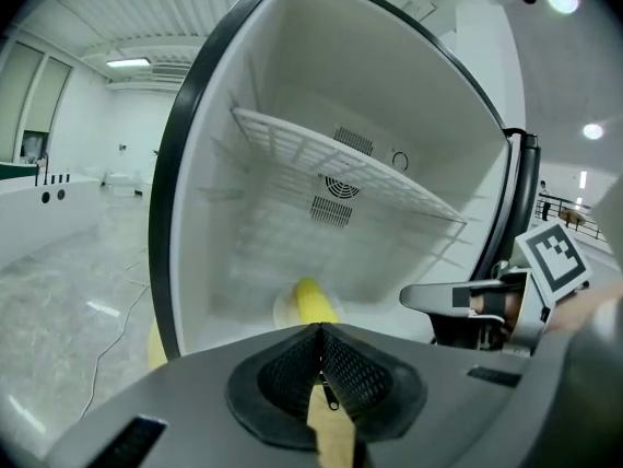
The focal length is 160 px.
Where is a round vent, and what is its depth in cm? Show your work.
Position in the image: (341, 187)
Edge pixels: (326, 184), (355, 195)
Size in the image = √((355 − 326)² + (195 − 184)²) = 31 px
Actual size ≈ 6.5 cm
Distance = focal length × actual size ÷ size in the image = 160 × 6.5 ÷ 31 = 33.5 cm
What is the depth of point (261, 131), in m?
0.152
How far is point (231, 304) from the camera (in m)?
0.241
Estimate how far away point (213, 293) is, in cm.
21.0
